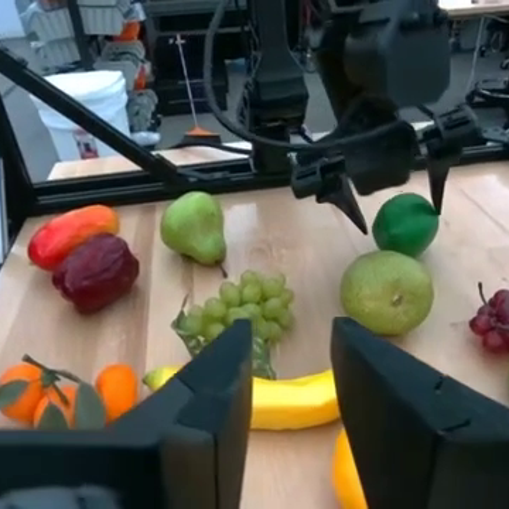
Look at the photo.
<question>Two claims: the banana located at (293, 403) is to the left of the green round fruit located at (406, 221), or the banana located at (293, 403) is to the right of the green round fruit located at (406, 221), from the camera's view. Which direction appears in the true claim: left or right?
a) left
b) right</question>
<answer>a</answer>
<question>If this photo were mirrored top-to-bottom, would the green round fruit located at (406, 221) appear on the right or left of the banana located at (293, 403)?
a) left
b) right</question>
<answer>b</answer>
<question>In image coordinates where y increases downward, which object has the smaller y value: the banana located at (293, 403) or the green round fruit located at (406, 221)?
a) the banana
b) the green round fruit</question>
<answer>b</answer>
